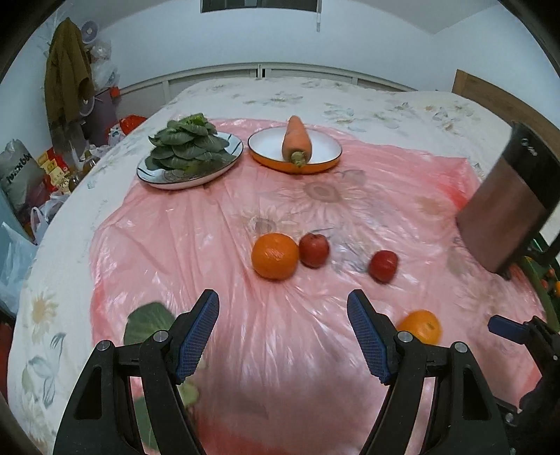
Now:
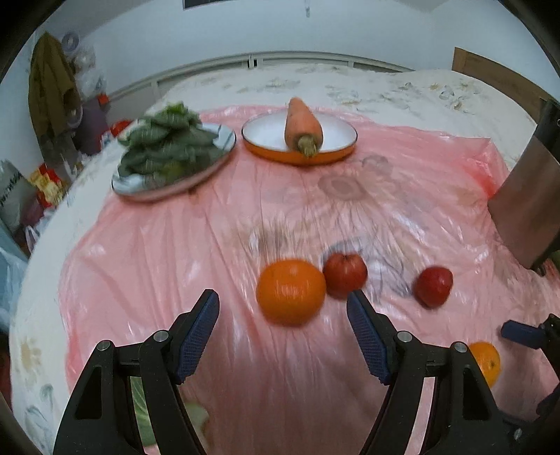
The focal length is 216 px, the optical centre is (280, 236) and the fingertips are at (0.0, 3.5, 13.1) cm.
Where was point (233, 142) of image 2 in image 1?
[240, 150]
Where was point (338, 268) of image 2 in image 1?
[308, 243]
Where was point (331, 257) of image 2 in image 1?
[305, 236]
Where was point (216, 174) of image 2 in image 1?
[226, 174]
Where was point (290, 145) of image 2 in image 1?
[285, 157]
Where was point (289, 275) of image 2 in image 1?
[274, 243]
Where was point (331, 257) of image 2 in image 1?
[304, 236]
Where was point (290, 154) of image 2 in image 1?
[284, 164]
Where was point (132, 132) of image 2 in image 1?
[159, 133]
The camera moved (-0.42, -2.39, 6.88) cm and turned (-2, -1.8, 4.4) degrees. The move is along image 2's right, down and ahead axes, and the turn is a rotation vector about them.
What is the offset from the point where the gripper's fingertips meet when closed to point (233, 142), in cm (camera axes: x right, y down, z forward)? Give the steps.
Match in image 1: (240, 150)
Lens distortion: small
Without the rotation = (240, 150) rotated by (2, 1.8, -4.4) degrees = (240, 145)
Shift in x = 240 − 233 = 7 px, too small to triangulate
Estimated depth ≈ 25.4 cm
Right of the camera ≈ -6.1 cm
Down from the camera ≈ -12.1 cm
Offset = (right, down, depth) − fingertips = (-6.1, -12.1, 25.4) − (0.0, 3.5, 13.1) = (-6.1, -15.6, 12.3) cm
Is that point where the fingertips would close? no
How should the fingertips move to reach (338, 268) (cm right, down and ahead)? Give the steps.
Match in image 1: (308, 243)
Lens distortion: small
Without the rotation = (308, 243) rotated by (2, 1.8, -4.4) degrees = (315, 233)
Shift in y = 233 − 268 = -35 px
Pixels from centre = 233 − 236 = -3 px
Depth = (focal length × move down − pixels from centre × move ahead) / shift = (216 × (-2.39) − (-3) × 6.88) / (-35) = (-516.24 − (-20.64)) / (-35) = -495.6 / (-35) = 14.2 cm
Right of the camera ≈ 3.9 cm
Down from the camera ≈ 2.2 cm
Offset = (right, down, depth) − fingertips = (3.9, 2.2, 14.2) − (0.0, 3.5, 13.1) = (3.9, -1.3, 1.1) cm
Is that point where the fingertips would close? maybe
